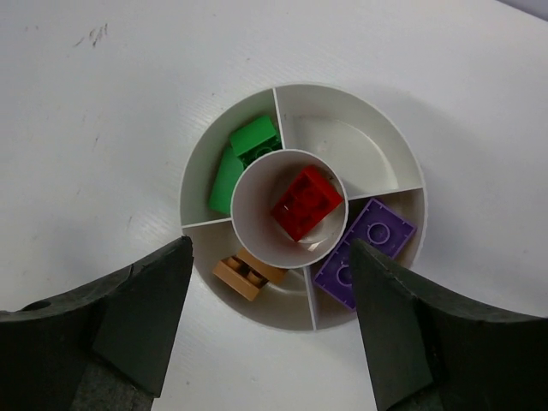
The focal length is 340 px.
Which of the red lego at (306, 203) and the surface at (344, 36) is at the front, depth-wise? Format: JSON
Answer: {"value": "red lego at (306, 203)"}
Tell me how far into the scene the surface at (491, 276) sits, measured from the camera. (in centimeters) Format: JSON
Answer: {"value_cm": 26.5}
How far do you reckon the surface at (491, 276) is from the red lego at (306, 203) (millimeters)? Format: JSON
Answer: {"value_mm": 176}
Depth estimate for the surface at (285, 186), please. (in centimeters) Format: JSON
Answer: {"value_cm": 21.5}
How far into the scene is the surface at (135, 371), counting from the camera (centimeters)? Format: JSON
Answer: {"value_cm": 9.5}
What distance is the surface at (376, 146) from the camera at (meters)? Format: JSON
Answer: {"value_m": 0.246}
